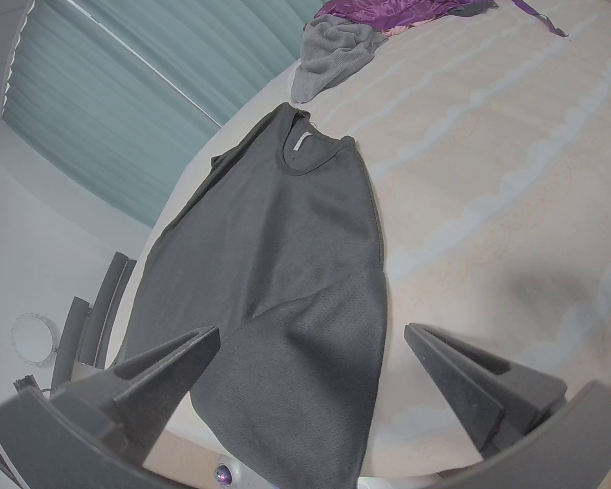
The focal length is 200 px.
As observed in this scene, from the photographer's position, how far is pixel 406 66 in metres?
0.197

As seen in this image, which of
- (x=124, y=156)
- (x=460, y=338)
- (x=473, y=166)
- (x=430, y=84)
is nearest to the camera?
(x=460, y=338)

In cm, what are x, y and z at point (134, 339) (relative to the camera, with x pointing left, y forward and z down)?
(37.2, 34.3, 21.5)

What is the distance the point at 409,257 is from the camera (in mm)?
109

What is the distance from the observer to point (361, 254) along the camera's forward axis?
0.124m

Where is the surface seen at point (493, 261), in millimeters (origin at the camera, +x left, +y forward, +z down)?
(-93, 78, 10)

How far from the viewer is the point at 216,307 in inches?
7.75

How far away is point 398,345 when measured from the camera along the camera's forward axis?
0.093m

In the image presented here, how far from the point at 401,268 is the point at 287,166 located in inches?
7.43

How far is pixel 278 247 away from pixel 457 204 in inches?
5.56

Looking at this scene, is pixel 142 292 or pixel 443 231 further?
pixel 142 292

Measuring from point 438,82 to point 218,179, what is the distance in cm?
42.4

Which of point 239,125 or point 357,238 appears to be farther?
point 239,125

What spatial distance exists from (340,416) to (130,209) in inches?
112.41

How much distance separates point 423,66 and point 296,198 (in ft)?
0.768

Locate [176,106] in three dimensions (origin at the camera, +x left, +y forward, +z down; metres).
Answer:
(1.047, 1.253, -1.093)

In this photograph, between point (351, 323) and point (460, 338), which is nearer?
point (460, 338)

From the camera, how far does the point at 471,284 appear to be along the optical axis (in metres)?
0.082

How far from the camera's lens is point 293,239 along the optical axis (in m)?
0.173

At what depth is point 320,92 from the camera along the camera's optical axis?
320 millimetres

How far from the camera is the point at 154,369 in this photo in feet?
0.165

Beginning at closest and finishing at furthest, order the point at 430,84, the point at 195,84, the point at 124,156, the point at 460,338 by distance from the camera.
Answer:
1. the point at 460,338
2. the point at 430,84
3. the point at 195,84
4. the point at 124,156

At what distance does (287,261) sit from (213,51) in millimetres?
1736
